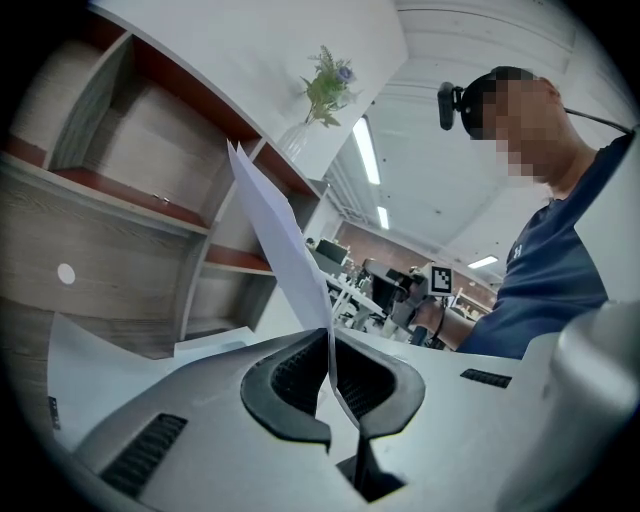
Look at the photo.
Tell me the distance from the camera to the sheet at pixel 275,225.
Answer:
4.4 inches.
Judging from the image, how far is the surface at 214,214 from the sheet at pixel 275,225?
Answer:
8.9 inches.
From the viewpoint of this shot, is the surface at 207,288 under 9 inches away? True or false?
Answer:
False.
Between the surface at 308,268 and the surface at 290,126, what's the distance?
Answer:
19.5 inches.
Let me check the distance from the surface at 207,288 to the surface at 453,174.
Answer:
107.2 inches.
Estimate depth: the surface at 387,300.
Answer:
12.6 inches.
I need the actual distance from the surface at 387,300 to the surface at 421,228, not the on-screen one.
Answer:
157.3 inches.
